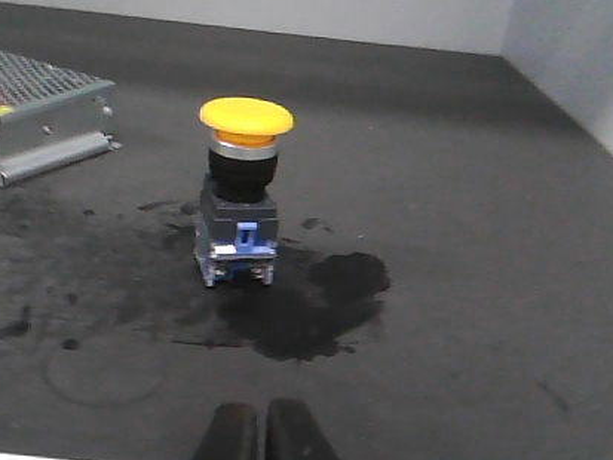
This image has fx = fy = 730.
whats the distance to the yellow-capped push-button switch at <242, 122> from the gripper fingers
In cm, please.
19.8 cm

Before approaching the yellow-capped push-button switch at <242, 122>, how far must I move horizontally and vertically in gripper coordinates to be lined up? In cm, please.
0.4 cm left / 2.2 cm up

